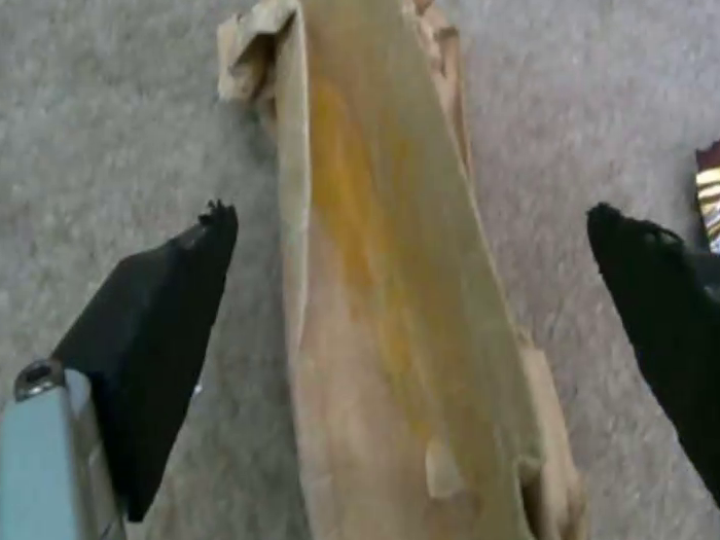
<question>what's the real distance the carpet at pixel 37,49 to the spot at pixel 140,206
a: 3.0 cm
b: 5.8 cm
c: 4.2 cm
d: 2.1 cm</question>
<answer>b</answer>
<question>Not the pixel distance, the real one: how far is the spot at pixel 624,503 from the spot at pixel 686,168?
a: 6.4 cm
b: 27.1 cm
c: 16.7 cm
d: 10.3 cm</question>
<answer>d</answer>
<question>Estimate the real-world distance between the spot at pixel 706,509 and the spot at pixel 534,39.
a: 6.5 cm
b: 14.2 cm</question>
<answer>b</answer>
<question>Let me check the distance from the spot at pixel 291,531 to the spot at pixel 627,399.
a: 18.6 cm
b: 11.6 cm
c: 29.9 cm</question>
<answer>b</answer>
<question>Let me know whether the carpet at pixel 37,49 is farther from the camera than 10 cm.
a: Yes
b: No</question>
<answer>a</answer>
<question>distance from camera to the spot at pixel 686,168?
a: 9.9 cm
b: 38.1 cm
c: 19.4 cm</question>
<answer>c</answer>
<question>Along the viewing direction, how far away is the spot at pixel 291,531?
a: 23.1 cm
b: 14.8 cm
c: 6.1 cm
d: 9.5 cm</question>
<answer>b</answer>
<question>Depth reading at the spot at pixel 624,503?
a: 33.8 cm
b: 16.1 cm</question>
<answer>b</answer>
